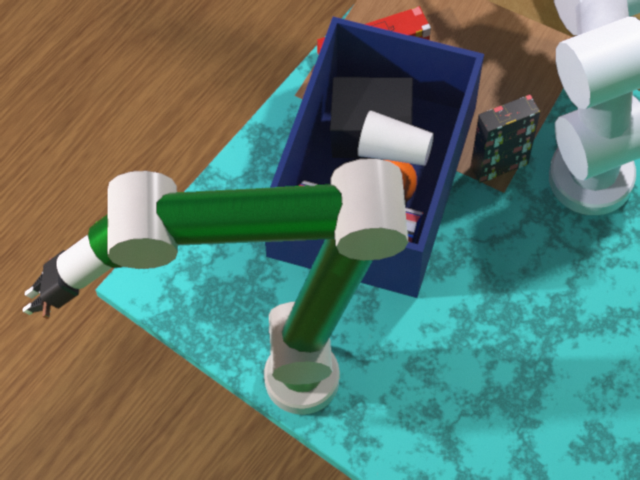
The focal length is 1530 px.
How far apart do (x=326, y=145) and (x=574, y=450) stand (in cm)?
67.1

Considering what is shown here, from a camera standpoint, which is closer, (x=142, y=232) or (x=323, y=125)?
(x=142, y=232)

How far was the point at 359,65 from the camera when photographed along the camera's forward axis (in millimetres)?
2644

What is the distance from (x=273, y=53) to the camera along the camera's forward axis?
3675 mm

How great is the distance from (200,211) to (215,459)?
135.6 centimetres

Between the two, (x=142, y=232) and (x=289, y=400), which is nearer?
(x=142, y=232)

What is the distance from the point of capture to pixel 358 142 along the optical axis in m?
2.54

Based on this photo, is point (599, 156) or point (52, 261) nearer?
point (52, 261)

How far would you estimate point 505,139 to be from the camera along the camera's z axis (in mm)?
2502

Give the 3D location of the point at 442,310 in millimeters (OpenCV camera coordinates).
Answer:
(200, 115, 2500)

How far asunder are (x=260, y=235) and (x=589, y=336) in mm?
750

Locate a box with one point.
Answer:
(504,138)

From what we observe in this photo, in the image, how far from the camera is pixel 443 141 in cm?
264.0

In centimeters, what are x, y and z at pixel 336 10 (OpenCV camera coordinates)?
(4.0, -55.8, 373.0)

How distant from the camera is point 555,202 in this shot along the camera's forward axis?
2.59 m

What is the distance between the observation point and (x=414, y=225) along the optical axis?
2461 millimetres

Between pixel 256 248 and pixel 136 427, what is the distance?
0.84m

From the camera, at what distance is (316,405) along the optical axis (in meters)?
2.39
